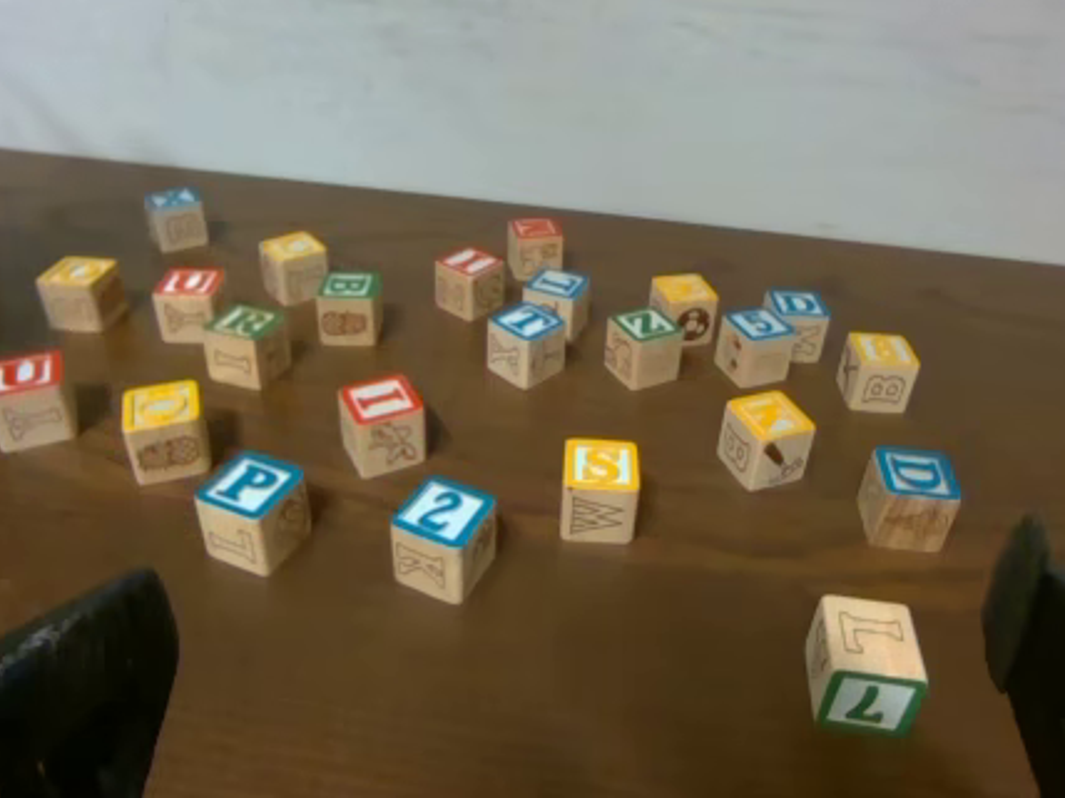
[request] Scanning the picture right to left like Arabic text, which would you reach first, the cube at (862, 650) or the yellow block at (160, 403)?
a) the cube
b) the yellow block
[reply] a)
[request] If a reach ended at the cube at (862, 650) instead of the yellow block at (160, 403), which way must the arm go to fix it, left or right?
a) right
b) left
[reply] b)
